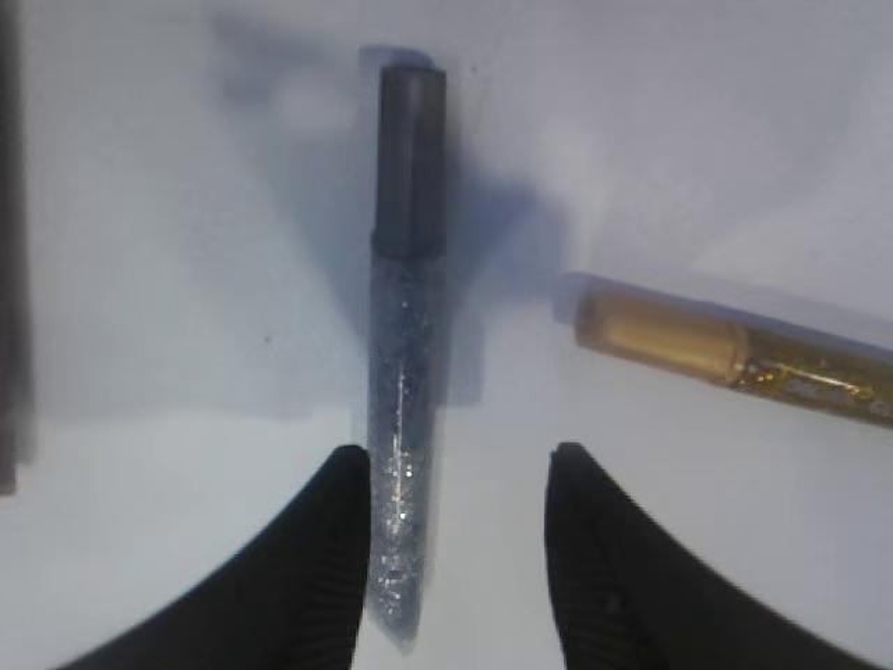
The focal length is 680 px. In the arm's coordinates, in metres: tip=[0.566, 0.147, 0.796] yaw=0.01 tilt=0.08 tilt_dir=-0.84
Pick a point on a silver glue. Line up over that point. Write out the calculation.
Silver glue: at (402, 420)
Where the gripper would land: (450, 400)
Error right in the picture ≈ -0.010 m
Error up in the picture ≈ 0.000 m
Picture right, in the arm's axes = (cos(yaw), sin(yaw)) = (cos(0.01), sin(0.01)) = (1.000, 0.010)
Picture up, in the arm's axes = (-sin(yaw), cos(yaw)) = (-0.010, 1.000)
Move = error right * picture right + error up * picture up = -0.010 * (1.000, 0.010) + 0.000 * (-0.010, 1.000) = (-0.010, 0.000) m
New position = tip + move = (0.566, 0.147) + (-0.010, 0.000) = (0.556, 0.147) m
Distance to move = sqrt((-0.010)^2 + 0.000^2) = 0.010 m
Lined up before moving (within 0.02 m)? 0.010 < 0.02, so yes
